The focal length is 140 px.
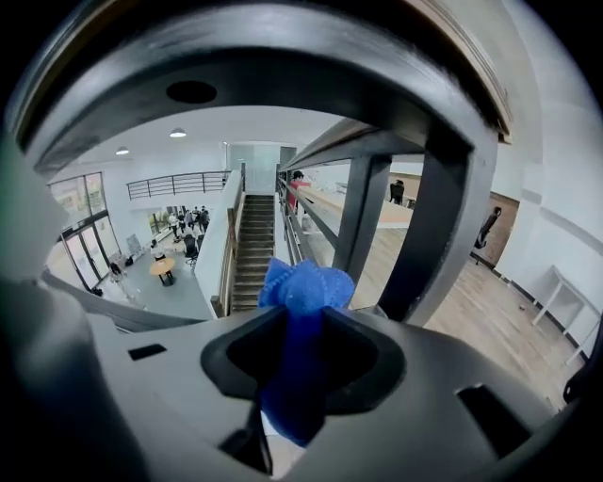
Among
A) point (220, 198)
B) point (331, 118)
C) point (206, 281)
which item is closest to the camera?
point (206, 281)

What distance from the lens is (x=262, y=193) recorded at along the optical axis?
5749 mm

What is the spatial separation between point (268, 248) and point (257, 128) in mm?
4561

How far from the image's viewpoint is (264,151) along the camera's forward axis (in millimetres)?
6522

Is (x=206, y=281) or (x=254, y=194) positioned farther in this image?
(x=254, y=194)

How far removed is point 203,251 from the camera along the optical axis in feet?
7.97

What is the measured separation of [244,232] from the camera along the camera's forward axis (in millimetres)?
4665

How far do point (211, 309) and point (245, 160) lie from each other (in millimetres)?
6807

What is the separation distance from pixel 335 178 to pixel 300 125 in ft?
8.68

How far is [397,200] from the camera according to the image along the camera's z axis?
10.375 ft

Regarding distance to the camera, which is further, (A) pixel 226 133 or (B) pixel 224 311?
(A) pixel 226 133

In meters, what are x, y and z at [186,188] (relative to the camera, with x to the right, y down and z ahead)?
(-5.064, -2.078, 5.003)

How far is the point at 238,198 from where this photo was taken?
190.87 inches

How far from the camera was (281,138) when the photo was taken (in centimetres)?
491.7

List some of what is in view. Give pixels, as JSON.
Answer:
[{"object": "bunched blue cloth", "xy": [303, 292]}, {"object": "post", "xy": [433, 226]}]

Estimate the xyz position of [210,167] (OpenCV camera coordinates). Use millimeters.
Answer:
(-3979, -3012, 5181)

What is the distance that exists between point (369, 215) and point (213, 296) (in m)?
3.37

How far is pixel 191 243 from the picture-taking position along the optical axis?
521.5cm
